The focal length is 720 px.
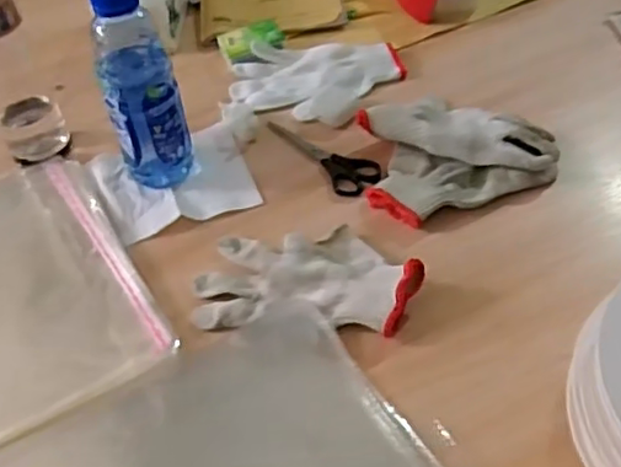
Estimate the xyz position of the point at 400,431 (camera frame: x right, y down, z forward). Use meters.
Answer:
(0.064, 0.141, 0.513)

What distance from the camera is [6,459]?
51.6 cm

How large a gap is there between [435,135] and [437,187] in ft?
0.186

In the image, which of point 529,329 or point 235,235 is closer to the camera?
point 529,329

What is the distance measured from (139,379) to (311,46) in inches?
18.59

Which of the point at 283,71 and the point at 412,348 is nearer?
the point at 412,348

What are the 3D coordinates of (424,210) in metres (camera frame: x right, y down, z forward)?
(0.103, -0.021, 0.650)

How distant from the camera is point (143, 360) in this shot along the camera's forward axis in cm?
55.9

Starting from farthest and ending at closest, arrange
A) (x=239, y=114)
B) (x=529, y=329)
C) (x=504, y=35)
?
(x=504, y=35)
(x=239, y=114)
(x=529, y=329)

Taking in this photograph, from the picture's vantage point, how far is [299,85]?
2.645 ft

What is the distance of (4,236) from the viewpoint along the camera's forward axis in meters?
0.672

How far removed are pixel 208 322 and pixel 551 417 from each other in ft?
0.897

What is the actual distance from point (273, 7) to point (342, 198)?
1.185 ft

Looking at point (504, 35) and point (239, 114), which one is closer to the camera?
point (239, 114)

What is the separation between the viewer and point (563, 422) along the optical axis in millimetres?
513

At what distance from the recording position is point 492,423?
0.517 metres

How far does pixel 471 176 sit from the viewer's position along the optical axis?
2.256ft

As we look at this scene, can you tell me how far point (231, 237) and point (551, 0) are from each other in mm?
556

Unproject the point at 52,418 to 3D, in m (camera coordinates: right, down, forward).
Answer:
(-0.194, 0.139, 0.534)

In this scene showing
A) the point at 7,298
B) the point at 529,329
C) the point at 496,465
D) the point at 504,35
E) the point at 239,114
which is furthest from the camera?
the point at 504,35

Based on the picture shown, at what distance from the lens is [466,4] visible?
915mm

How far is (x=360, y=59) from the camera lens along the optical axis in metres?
0.825

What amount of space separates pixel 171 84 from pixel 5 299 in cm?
24.5
